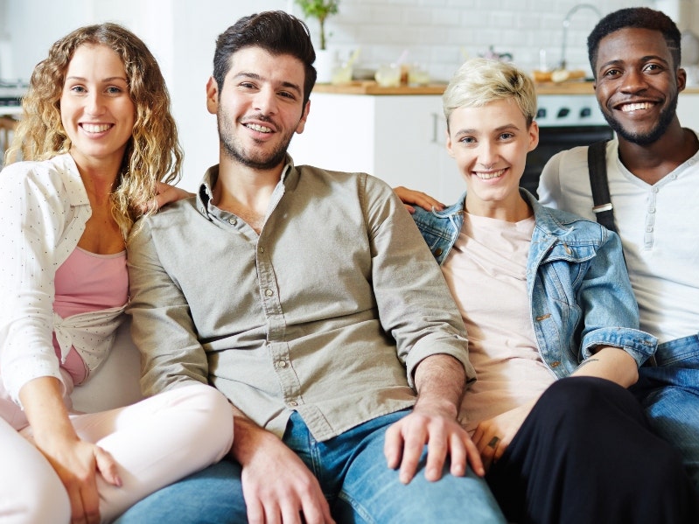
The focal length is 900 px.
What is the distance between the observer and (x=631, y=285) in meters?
1.78

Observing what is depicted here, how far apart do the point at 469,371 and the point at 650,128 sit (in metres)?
0.69

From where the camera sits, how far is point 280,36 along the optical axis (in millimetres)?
1688

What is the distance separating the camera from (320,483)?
1482 mm

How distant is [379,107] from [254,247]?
2041 millimetres

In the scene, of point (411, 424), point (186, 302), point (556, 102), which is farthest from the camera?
point (556, 102)

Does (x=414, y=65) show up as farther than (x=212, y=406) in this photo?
Yes

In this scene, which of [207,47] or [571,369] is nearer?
[571,369]

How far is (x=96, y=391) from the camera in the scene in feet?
5.42

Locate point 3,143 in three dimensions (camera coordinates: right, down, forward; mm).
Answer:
(-1753, -605, 4713)

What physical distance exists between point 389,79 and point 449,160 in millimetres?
435

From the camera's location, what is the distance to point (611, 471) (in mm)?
1276

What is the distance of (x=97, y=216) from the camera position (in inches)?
65.5

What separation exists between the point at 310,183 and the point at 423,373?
1.47 ft

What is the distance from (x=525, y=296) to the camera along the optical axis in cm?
172

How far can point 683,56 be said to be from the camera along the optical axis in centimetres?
461

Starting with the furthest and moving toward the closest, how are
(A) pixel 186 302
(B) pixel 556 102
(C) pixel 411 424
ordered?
(B) pixel 556 102 > (A) pixel 186 302 > (C) pixel 411 424

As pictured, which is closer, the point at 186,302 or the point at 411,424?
the point at 411,424

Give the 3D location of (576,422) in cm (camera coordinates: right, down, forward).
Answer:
(33, 24, 131)

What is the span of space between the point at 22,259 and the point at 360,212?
60 cm

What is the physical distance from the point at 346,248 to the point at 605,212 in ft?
1.92

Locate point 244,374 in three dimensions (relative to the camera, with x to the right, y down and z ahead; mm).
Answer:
(-182, 197, 1587)

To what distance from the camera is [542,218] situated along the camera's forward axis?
1778mm
